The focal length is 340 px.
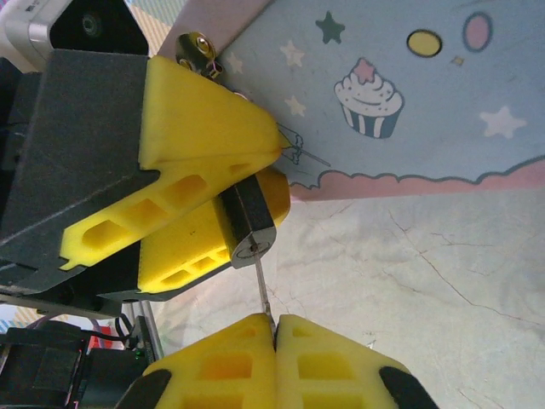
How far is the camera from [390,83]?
0.241 ft

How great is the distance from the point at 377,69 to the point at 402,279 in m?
0.111

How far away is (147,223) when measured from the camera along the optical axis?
8.9 cm

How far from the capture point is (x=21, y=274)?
0.265 ft

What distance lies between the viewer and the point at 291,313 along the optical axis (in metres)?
0.214

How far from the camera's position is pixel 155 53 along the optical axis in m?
0.618

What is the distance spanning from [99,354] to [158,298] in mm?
318

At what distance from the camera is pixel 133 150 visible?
7.5 cm

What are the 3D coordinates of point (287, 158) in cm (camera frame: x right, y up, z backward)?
(0.6, 1.6, -11.1)

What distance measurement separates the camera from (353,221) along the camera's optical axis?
0.193 meters

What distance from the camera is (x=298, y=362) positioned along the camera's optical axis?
2.67 inches

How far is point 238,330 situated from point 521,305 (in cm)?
10.0

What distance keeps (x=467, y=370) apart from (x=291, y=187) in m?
0.093

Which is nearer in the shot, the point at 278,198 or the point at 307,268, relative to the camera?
the point at 278,198

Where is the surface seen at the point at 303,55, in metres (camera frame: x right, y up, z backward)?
(0.008, 0.036, -0.079)

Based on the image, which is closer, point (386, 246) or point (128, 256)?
point (128, 256)

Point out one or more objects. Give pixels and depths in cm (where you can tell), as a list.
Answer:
- little black padlock [245, 221]: 9.6 cm
- pale blue tin [409, 102]
- key [263, 289]

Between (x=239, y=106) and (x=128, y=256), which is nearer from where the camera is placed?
(x=239, y=106)
